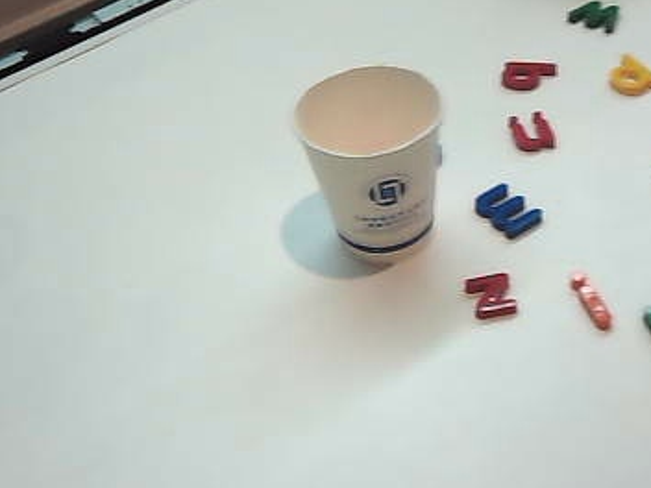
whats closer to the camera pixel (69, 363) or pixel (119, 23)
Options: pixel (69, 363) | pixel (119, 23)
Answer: pixel (69, 363)
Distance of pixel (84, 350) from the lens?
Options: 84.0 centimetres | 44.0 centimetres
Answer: 44.0 centimetres
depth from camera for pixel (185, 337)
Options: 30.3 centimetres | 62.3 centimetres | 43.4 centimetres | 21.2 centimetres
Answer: 43.4 centimetres
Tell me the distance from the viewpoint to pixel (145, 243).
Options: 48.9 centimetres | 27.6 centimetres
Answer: 48.9 centimetres
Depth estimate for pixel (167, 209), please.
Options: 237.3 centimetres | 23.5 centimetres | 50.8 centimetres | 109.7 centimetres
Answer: 50.8 centimetres
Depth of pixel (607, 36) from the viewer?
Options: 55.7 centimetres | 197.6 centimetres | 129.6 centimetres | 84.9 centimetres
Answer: 55.7 centimetres
